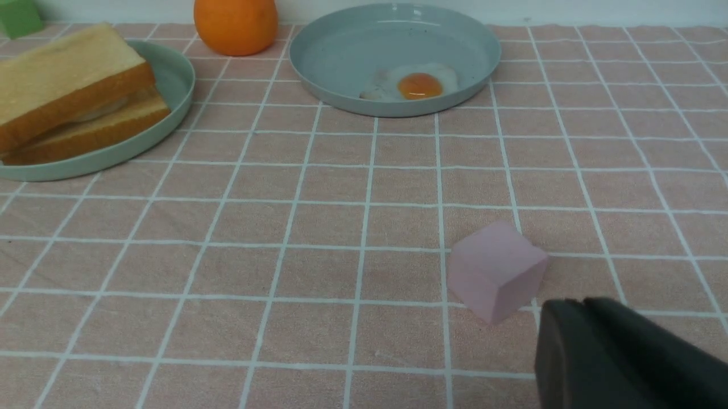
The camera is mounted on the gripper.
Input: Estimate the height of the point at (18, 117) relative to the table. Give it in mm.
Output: It's 46 mm up.
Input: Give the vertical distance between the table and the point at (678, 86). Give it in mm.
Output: It's 0 mm up.
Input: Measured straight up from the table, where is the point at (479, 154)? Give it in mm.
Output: It's 0 mm up.
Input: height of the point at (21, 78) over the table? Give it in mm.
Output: Its height is 52 mm.
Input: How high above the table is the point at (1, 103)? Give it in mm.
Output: It's 48 mm up.
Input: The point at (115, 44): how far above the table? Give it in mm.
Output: Its height is 60 mm.
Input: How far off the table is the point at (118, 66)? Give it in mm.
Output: It's 56 mm up.
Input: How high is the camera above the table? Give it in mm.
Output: The camera is at 231 mm.
